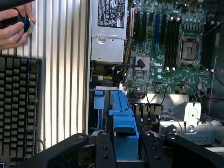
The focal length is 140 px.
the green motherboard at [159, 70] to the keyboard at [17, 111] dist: 43.9 cm
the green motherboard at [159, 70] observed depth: 43.9 cm
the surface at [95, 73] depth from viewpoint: 34.3 cm
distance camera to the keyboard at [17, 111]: 38.5 cm
